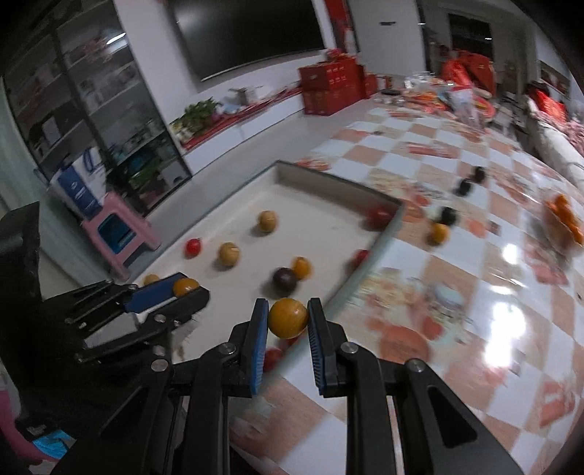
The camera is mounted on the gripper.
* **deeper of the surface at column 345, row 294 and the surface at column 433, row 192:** surface at column 433, row 192
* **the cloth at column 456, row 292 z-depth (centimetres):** 17.3
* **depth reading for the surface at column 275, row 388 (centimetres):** 16.1
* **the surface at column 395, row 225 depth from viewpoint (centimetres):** 20.8
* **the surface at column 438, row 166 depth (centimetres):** 29.7
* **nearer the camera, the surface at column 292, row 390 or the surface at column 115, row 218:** surface at column 292, row 390
